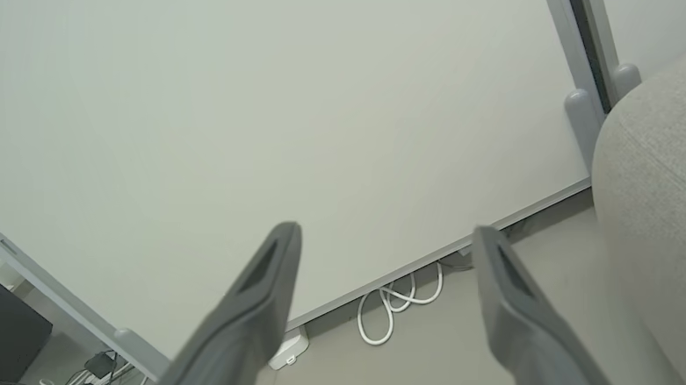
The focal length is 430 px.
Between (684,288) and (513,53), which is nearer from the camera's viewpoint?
(684,288)

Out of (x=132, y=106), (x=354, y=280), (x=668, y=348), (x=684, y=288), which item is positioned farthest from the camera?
(x=354, y=280)

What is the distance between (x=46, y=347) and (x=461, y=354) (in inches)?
71.93

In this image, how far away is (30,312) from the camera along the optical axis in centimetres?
185.5

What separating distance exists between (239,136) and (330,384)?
1.547ft

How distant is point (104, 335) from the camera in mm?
898

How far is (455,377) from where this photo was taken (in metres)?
0.641

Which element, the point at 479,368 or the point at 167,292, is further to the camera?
the point at 167,292

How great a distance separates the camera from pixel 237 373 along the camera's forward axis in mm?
72

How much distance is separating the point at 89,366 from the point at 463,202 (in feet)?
3.914

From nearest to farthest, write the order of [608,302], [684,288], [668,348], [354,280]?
1. [684,288]
2. [668,348]
3. [608,302]
4. [354,280]

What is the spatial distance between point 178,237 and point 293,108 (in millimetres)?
317

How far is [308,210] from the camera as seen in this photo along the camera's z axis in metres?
0.747

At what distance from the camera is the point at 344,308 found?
941 millimetres

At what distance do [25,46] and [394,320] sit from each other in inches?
28.42

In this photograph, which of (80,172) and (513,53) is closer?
(513,53)

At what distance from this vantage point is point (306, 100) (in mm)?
657

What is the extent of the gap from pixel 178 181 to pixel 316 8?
1.149ft

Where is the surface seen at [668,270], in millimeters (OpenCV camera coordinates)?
(237, 57, 284)

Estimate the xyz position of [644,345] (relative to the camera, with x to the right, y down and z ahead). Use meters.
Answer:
(0.394, 0.202, 0.510)

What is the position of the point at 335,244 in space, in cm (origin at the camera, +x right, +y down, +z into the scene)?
(-1.2, 9.4, 77.9)

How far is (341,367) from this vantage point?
0.801 meters

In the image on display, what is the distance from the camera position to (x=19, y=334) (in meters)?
1.773
